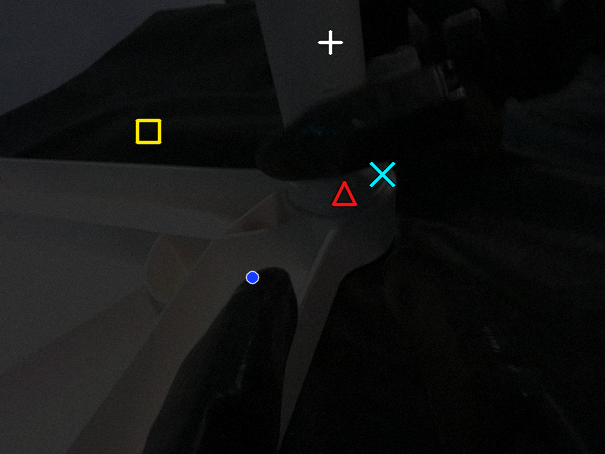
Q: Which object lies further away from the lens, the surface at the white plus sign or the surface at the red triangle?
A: The surface at the red triangle.
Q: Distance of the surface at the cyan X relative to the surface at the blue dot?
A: Approximately 9.9 cm.
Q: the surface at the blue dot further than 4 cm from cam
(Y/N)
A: Y
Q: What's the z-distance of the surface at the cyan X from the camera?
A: 17.1 cm.
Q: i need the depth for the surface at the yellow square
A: Roughly 33.6 cm.
